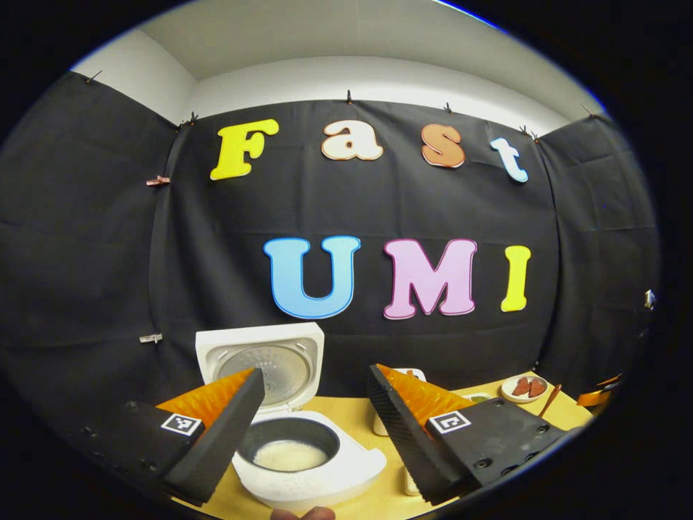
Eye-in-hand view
<question>So how far away from us is pixel <315, 149> in this picture?</question>
<answer>about 0.782 metres</answer>
<question>What's the camera depth reading for pixel <323, 366>?</question>
<answer>about 0.731 metres</answer>
<question>Quick sanity check: pixel <432, 167> more than 1.6 metres out from the camera?</question>
<answer>no</answer>
<question>Please report how much more distance separates the camera from pixel <454, 139> than from pixel <198, 343>.</question>
<answer>about 0.493 metres</answer>
<question>How much is the distance from pixel <211, 318> to pixel <323, 366>?</question>
<answer>about 0.450 metres</answer>
<question>How far does pixel <211, 318> lie from the point of view of this shot?</question>
<answer>about 0.712 metres</answer>
<question>In three-dimensional space, how far apart are pixel <217, 325> and pixel <432, 167>?</question>
<answer>about 1.041 metres</answer>
<question>How far does pixel <198, 343> sit from pixel <454, 139>?</question>
<answer>about 1.129 metres</answer>
